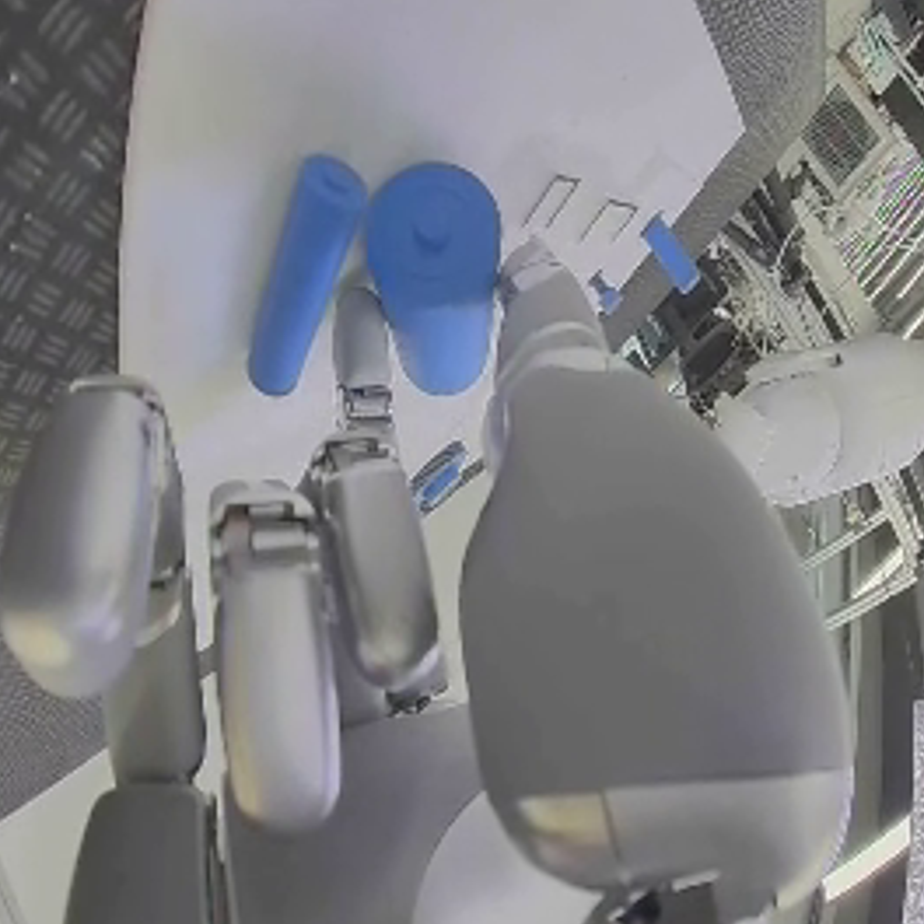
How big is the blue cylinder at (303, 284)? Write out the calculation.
Real size ~ 5.3 cm
Edge pixels: (271, 394), (339, 163)
Apparent size = sqrt((339 - 271)**2 + (394 - 163)**2) = 241 px
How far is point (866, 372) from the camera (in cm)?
33.3
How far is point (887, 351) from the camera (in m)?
0.331
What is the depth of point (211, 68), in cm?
6.3
